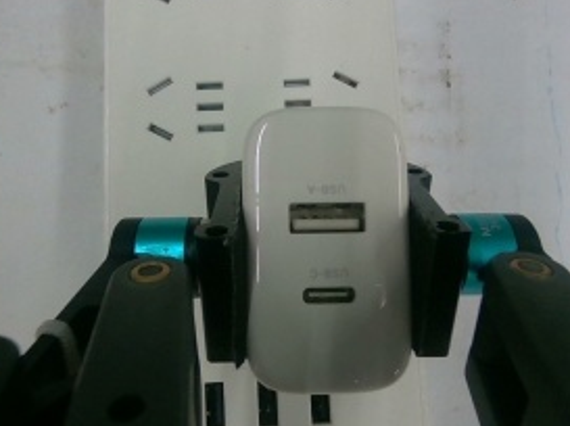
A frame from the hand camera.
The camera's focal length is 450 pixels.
To move the white charger onto the spot of the power strip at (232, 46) by the shortest path, which way does it go in the image, left or right? Answer in JSON.
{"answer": "left"}
Suppose something hits the white charger on the side opposite the power strip. Does the white charger move left or right in the image? Answer in JSON.
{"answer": "left"}
In a y-up frame laid over the photo, is the y component of the offset vector from the white charger toward the power strip negative or positive? Answer in JSON.
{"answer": "positive"}
Sorting by position in the frame with the highest in the image listed first, which of the power strip or the white charger comes first? Answer in JSON.
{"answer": "the power strip"}
